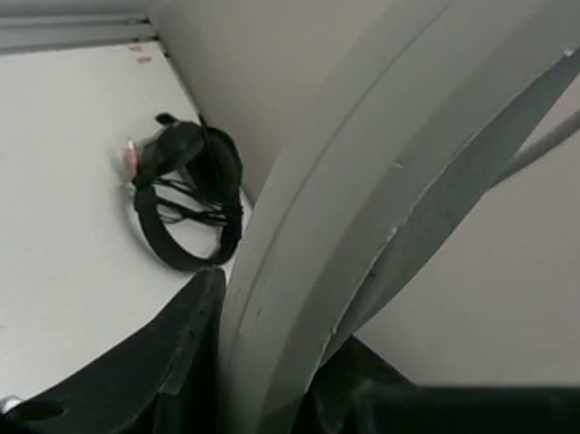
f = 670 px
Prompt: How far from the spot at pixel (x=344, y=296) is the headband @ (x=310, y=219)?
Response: 0.011 m.

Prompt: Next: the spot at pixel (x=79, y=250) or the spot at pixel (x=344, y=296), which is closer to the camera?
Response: The spot at pixel (x=344, y=296).

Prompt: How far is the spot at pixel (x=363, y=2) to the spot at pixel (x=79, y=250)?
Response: 0.479 m.

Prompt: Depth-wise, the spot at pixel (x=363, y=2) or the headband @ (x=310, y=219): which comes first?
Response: The headband @ (x=310, y=219).

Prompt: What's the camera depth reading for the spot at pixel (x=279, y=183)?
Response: 0.097 m.

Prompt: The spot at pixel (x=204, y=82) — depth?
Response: 1.033 m.

